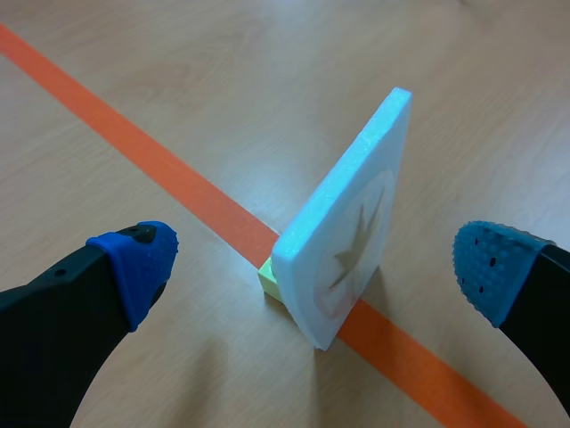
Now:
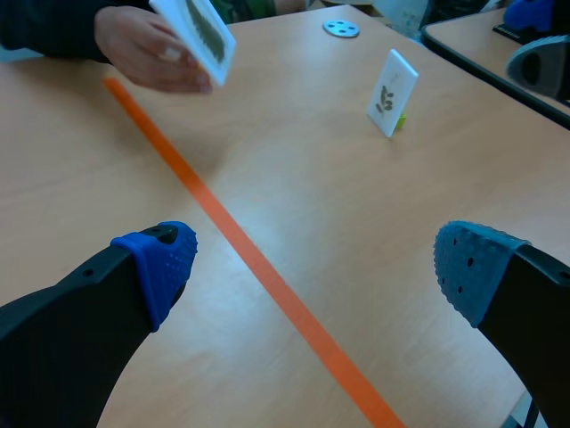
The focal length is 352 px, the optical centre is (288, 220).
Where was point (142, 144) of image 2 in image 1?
[54, 116]
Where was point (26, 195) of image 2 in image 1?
out of view
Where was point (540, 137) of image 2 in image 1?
out of view
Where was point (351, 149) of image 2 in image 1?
[417, 32]
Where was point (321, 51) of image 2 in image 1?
out of view
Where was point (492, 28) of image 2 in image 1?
out of view
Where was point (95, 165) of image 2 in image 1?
out of view
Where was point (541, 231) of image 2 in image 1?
out of view
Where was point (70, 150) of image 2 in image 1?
out of view
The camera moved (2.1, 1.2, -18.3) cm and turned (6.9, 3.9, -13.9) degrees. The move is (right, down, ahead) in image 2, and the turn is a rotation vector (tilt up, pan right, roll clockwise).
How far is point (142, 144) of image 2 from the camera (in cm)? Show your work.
Match in image 1: (54, 116)
Lens distortion: small
Without the rotation = (54, 116) rotated by (-6.9, -3.9, 13.9) degrees = (55, 101)
Disparity in x = 55 - 142 = -87 px
Pixels from centre = 55 - 288 = -233 px
Depth = (focal length * move right - pixels from centre * move ahead) / disparity = (352 * 2.1 - (-233) * (-18.3)) / (-87) = (739.2 - 4263.9) / (-87) = -3524.7 / (-87) = 40.5 cm
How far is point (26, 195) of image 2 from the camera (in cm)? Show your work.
Match in image 1: out of view, so can't triangulate
Depth ~ 33.9 cm
